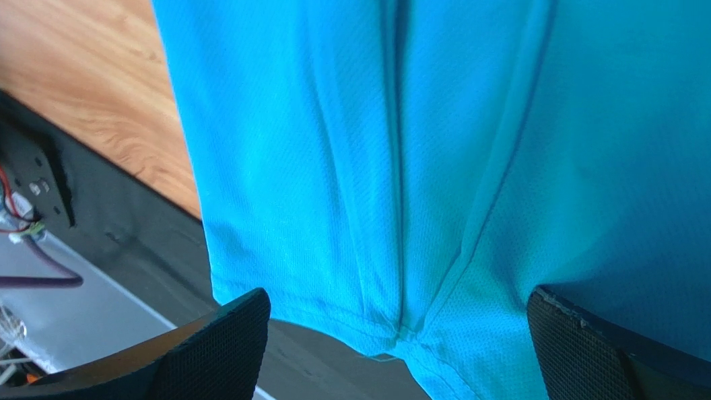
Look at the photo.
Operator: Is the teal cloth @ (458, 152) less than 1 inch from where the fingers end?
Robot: no
